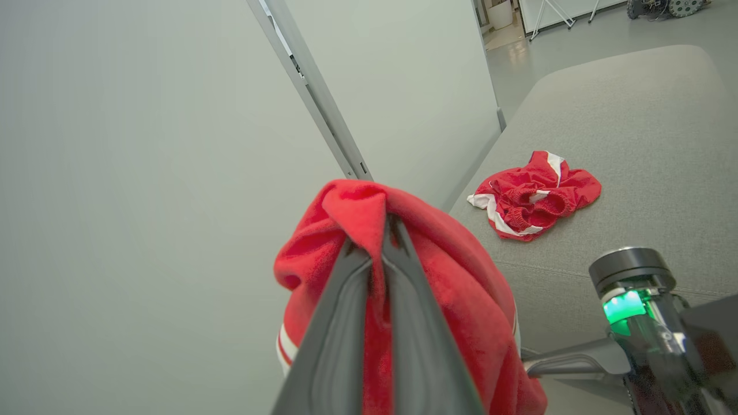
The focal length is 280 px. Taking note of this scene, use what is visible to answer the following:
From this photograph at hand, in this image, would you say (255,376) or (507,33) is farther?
(507,33)

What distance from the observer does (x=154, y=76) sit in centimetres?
45.7

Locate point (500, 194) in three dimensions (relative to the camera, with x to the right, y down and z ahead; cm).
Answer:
(27.0, -0.8, 57.4)

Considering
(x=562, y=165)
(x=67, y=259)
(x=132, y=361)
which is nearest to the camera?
(x=67, y=259)

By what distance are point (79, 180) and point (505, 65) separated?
3.537 metres

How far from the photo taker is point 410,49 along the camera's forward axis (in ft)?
3.059

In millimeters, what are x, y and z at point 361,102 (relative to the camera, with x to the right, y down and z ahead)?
(-20, -271, 790)

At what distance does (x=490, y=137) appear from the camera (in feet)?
4.453

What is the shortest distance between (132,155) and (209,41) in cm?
25.3

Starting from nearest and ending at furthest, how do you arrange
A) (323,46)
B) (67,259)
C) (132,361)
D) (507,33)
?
(67,259), (132,361), (323,46), (507,33)

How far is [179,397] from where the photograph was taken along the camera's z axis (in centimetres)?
49.1

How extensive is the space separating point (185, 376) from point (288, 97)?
59.9cm

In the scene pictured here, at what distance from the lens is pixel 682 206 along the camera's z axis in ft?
1.335

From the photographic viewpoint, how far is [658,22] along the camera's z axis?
2.198m

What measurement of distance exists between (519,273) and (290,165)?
1.697 ft

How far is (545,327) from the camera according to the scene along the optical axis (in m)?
0.489

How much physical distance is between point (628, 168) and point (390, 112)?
1.949ft

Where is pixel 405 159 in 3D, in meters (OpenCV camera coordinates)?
(0.121, -0.127, 0.926)

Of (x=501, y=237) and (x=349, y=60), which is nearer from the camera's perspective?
(x=501, y=237)

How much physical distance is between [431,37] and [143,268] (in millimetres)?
1078

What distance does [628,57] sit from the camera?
2.922 feet

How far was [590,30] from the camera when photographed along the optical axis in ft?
8.959

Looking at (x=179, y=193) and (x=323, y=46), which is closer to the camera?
(x=179, y=193)
